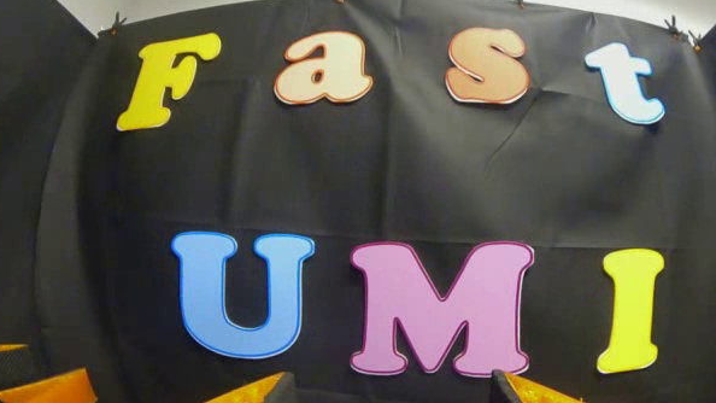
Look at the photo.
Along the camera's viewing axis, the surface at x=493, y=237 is 72.3 cm out.
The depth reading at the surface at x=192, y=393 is 74.3 cm.
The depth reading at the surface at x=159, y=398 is 74.4 cm.
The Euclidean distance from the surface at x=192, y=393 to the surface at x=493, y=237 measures 79.3 cm.
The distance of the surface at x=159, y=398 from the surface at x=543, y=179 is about 107.3 cm.
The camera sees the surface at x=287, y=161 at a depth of 83.4 cm.
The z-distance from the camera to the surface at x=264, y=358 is 74.1 cm.
